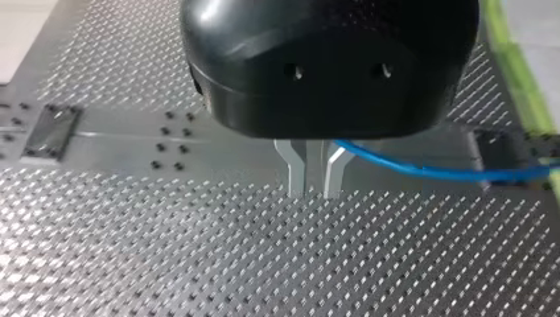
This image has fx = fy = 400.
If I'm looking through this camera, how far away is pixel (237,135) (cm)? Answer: 57.7 centimetres.
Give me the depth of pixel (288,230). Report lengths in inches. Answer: 19.5 inches from the camera.
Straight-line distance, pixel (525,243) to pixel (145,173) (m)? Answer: Best guess: 0.490 metres.
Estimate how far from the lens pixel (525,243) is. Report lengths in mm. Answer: It's 498 millimetres away.
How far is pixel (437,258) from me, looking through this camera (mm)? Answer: The depth is 483 millimetres.
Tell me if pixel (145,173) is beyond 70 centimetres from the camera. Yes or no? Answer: No
